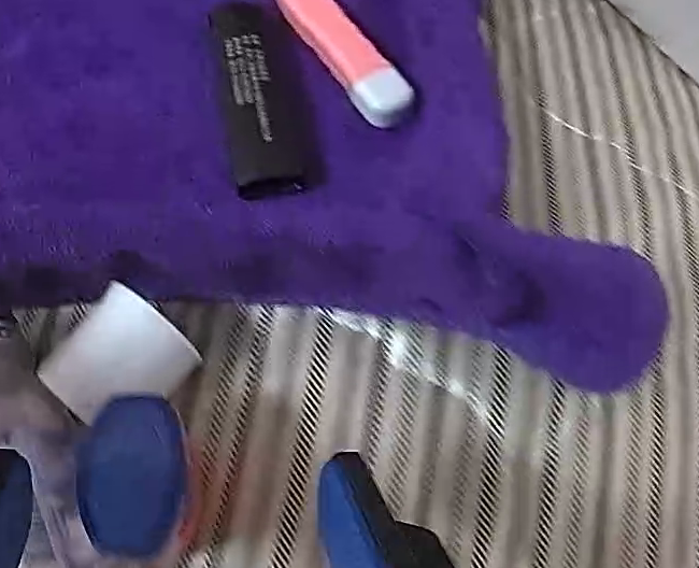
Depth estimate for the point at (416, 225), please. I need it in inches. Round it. Its depth is about 6 inches.
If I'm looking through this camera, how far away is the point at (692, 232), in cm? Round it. Depth: 19 centimetres.
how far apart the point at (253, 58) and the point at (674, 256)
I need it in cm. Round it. Roughly 15 centimetres in a straight line.
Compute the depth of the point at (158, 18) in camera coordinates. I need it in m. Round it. About 0.23 metres.
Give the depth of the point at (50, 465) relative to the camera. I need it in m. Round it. Roughly 0.13 metres from the viewpoint.
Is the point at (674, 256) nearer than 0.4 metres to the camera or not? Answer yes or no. Yes.
